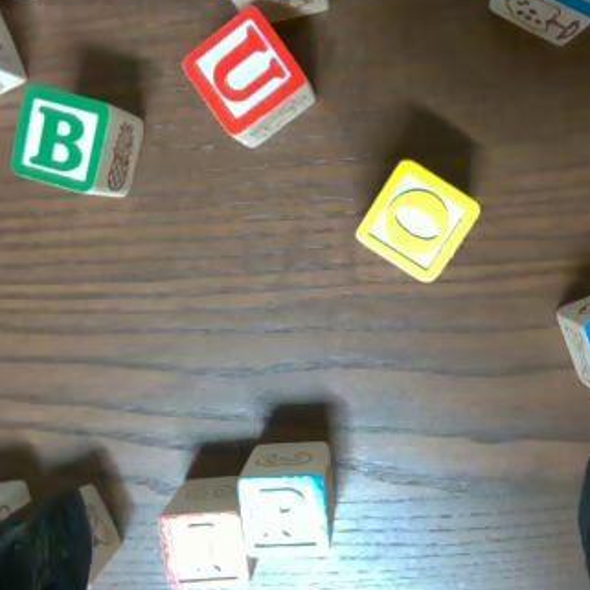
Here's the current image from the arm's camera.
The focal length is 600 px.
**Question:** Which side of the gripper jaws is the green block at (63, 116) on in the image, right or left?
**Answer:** left

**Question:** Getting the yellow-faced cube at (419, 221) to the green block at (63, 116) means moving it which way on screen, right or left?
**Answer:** left

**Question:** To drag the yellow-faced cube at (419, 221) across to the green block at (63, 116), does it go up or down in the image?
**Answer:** up

